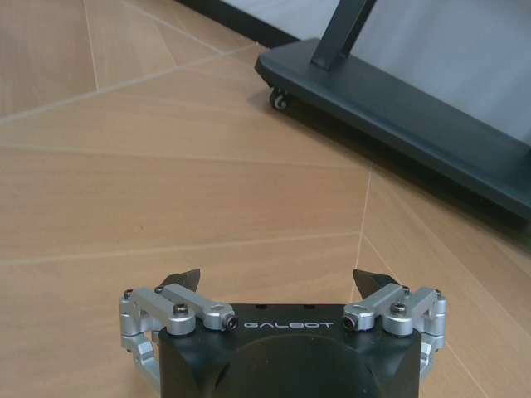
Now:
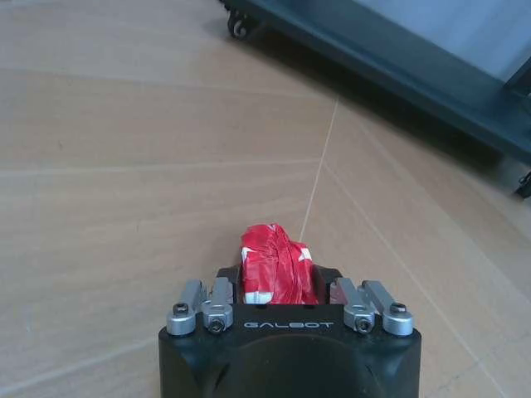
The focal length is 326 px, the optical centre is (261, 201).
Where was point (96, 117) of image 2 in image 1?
[165, 196]
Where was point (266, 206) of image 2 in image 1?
[315, 282]
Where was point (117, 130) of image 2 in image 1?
[183, 208]
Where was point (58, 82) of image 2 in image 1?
[133, 163]
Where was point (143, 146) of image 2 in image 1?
[206, 223]
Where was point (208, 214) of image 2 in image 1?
[266, 291]
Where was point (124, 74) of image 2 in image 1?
[184, 151]
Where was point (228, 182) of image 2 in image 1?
[281, 258]
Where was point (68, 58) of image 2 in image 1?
[139, 138]
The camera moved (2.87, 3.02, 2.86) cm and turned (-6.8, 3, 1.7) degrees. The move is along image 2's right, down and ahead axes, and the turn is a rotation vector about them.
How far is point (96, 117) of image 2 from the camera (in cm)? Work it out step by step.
In image 1: (165, 196)
Lens distortion: small
Without the rotation = (165, 196) rotated by (6.8, -3, -1.7) degrees = (145, 160)
Disparity in x = 145 - 96 = 49 px
Pixels from centre = 145 - 261 = -116 px
Depth = (focal length * move right - pixels from centre * move ahead) / disparity = (326 * 2.87 - (-116) * 2.86) / 49 = (935.62 - (-331.76)) / 49 = 1267.38 / 49 = 25.9 cm
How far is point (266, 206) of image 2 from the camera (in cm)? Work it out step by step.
In image 1: (315, 282)
Lens distortion: small
Without the rotation = (315, 282) rotated by (6.8, -3, -1.7) degrees = (298, 240)
Disparity in y = 240 - 206 = 34 px
Pixels from centre = 240 - 201 = 39 px
Depth = (focal length * move down - pixels from centre * move ahead) / disparity = (326 * 3.02 - 39 * 2.86) / 34 = (984.52 - 111.54) / 34 = 872.98 / 34 = 25.7 cm
